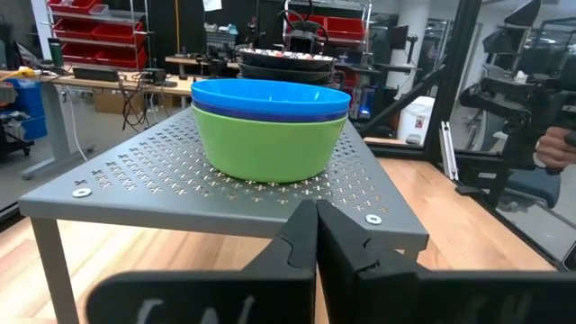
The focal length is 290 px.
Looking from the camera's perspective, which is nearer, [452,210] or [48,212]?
[48,212]

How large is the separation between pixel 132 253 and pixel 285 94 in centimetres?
26.1

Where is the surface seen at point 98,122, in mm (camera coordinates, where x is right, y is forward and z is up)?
(-2486, 3738, 546)

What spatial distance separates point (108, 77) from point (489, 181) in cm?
224.6

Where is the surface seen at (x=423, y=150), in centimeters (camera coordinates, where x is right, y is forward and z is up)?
(35.8, 78.1, 3.8)

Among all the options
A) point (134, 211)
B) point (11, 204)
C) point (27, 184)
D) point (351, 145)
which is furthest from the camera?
point (27, 184)

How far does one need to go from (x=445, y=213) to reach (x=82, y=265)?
0.538 metres

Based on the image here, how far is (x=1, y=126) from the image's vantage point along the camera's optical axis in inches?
98.68

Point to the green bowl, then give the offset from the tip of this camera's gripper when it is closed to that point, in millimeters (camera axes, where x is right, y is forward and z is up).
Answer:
(266, 148), offset (-25, 73, 29)

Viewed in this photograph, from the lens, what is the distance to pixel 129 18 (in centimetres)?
452.8

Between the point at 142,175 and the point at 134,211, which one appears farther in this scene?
the point at 142,175

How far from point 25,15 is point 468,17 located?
18.663 feet

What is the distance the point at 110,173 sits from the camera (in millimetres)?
199

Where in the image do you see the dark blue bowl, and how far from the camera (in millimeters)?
[270, 110], 170 millimeters

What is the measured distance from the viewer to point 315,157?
19.9 cm

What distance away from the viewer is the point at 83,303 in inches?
10.75

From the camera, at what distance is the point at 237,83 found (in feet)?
0.859

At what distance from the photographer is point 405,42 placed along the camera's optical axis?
14.344ft

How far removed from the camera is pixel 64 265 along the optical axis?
0.192 m
